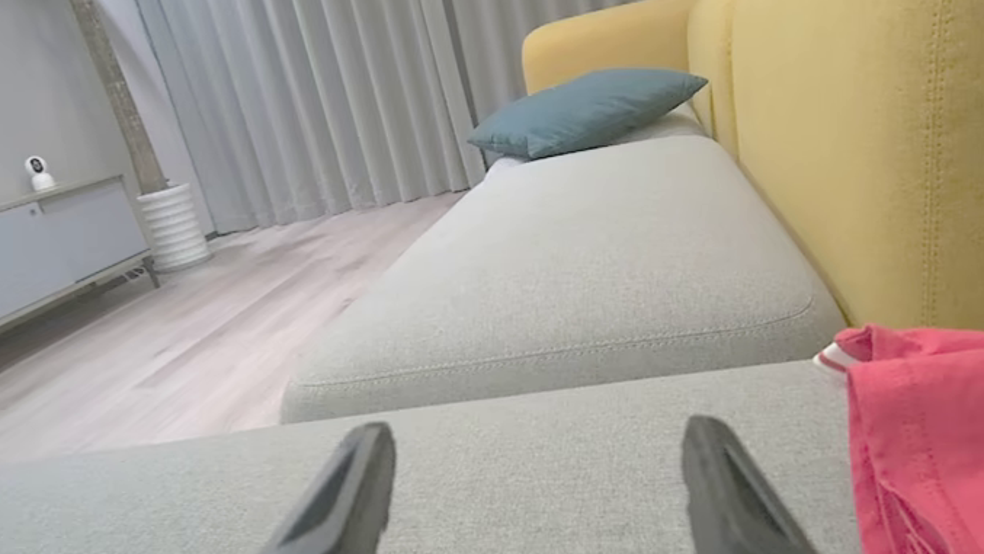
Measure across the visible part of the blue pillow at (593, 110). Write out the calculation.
True span: about 53.6 cm
Edge pixels: (484, 150), (692, 74)
Apparent span = sqrt((692 - 484)^2 + (150 - 74)^2) = 221 px
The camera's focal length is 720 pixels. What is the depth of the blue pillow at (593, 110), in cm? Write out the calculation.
Depth = focal length * true span / apparent span = 720 * 53.6 / 221 = 174.6 cm
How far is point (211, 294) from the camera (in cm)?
276.0
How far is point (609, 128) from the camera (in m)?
1.663
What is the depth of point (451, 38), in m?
3.559
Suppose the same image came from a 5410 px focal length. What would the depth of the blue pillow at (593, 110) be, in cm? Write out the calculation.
Depth = focal length * true span / apparent span = 5410 * 53.6 / 221 = 1312.1 cm
